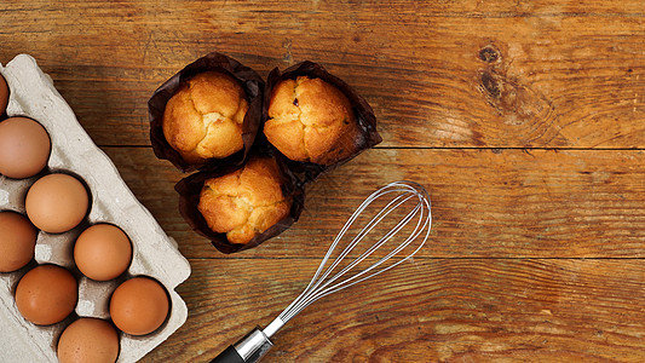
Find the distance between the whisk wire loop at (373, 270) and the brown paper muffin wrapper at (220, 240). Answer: 129 mm.
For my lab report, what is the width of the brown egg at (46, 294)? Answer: 45 mm.
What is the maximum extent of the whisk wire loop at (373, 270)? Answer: 167 mm.
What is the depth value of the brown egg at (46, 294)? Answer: 530 mm.
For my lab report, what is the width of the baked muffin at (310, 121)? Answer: 68 mm.
